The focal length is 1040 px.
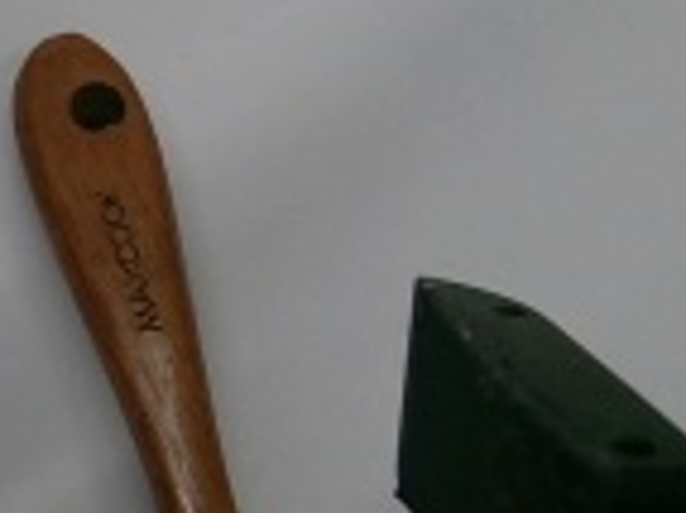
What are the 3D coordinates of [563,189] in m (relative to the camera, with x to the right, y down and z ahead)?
(0.037, -0.012, 0.198)

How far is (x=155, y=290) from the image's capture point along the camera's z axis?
16.1 centimetres

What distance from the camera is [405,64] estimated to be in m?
0.202

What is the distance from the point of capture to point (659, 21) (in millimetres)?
218

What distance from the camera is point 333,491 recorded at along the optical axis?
6.55 inches

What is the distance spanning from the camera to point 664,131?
20.8 cm

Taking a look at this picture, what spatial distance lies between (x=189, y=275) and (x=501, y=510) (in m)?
0.096

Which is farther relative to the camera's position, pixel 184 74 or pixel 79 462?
pixel 184 74

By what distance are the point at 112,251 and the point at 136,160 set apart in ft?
0.055

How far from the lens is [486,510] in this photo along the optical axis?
9.1 cm

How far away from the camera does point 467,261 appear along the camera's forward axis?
18.8cm

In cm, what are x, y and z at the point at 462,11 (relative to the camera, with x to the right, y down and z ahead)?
(2.1, -4.6, 20.9)

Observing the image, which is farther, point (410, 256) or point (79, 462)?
point (410, 256)

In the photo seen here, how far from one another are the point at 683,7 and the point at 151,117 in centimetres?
10.4

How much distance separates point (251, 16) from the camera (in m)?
0.199

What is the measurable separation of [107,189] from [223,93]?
35 mm

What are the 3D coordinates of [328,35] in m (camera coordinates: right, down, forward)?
(-0.004, -0.041, 0.201)

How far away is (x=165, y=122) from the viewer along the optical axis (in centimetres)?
18.6

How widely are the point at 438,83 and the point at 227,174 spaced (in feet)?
0.144
